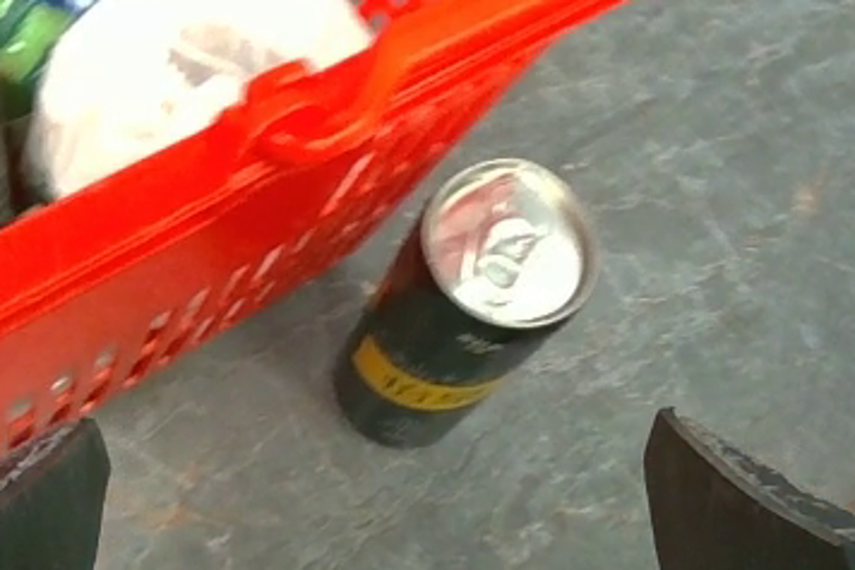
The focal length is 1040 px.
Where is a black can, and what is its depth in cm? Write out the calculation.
Pixel: (488, 277)
Edges: (403, 246), (516, 367)
Span in the image = √((516 − 403)² + (367 − 246)²) = 166 px
Real span ≈ 5.3 cm
Distance = focal length × real span / span in the image = 1040 × 5.3 / 166 = 33.2 cm
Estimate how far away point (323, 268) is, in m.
0.433
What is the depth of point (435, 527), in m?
0.424
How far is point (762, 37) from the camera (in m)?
0.577
